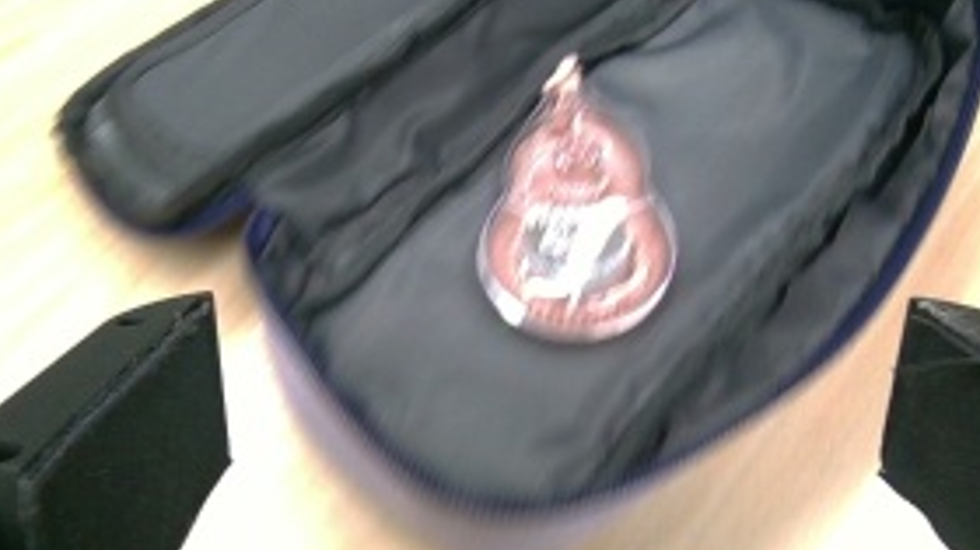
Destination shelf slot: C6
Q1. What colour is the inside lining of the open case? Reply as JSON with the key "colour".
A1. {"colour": "dark grey"}

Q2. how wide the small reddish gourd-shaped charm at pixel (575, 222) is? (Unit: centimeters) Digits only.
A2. 5

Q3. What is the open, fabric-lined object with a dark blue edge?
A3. It is an open soft case or pouch.

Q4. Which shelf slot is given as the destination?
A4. The destination shelf slot is C6.

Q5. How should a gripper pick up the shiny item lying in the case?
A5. Gently, by its sides

